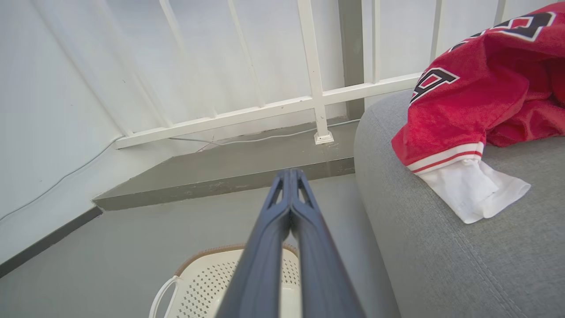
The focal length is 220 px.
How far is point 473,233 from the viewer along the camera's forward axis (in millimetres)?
192

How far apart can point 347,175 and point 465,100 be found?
57.7cm

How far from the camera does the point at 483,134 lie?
0.22m

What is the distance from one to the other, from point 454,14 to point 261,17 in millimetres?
696

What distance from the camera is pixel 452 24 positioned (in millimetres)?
718

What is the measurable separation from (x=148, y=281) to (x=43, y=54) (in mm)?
853

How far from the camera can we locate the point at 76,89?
0.80 meters

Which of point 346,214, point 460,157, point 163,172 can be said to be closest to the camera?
point 460,157

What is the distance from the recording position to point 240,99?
42.63 inches

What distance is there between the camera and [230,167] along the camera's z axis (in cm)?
90.3

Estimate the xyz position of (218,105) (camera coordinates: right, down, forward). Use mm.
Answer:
(-315, -268, 1104)

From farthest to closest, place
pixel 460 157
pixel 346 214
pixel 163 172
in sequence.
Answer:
1. pixel 163 172
2. pixel 346 214
3. pixel 460 157

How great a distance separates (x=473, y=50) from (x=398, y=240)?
0.24 meters

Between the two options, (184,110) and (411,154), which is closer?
(411,154)

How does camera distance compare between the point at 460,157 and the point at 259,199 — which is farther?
the point at 259,199

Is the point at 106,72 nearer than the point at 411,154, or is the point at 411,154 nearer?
the point at 411,154

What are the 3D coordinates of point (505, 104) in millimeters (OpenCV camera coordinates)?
(228, -55, 209)

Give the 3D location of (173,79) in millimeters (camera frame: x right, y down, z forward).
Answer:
(-518, -380, 1039)

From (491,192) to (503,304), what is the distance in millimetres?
93

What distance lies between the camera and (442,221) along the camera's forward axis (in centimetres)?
22.6

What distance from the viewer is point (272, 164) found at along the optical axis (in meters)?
0.85

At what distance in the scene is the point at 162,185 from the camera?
35.97 inches

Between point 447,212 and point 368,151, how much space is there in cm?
22.3
